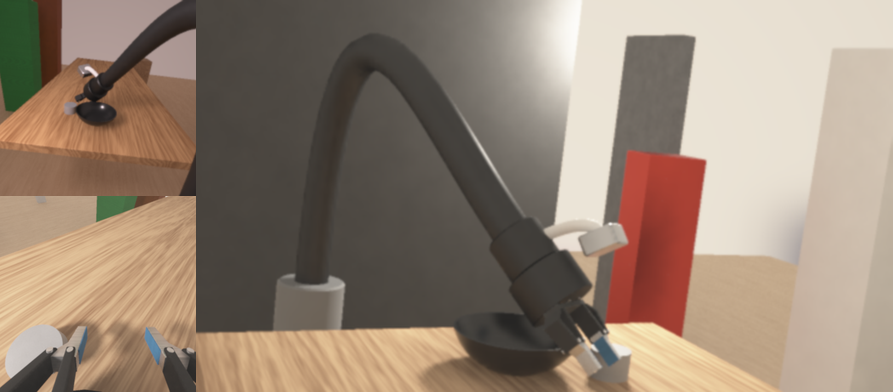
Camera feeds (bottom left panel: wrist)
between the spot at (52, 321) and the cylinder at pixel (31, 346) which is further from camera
The spot at (52, 321)
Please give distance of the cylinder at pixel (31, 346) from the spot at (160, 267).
256mm
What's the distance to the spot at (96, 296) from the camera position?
171mm
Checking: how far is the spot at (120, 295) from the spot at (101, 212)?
1564mm
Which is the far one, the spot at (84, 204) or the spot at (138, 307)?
The spot at (84, 204)
